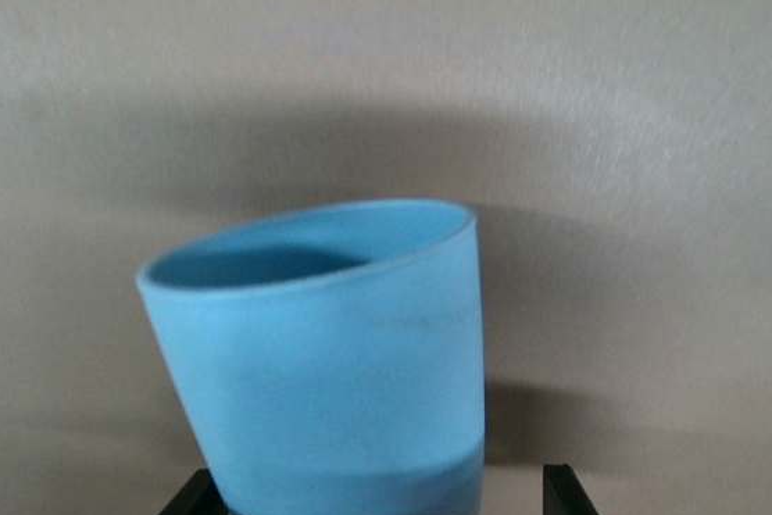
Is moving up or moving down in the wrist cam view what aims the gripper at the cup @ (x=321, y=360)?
Up in the wrist-cam view.
